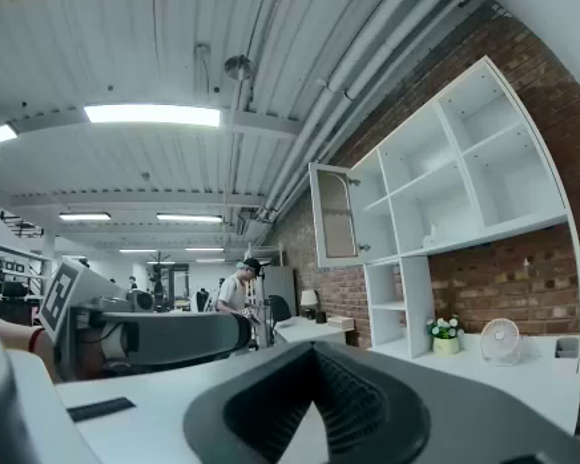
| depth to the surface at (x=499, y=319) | 496 mm |
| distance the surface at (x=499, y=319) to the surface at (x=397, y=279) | 700 mm |
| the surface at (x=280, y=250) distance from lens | 4060 mm |
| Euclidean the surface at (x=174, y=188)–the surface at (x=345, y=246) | 3292 mm |
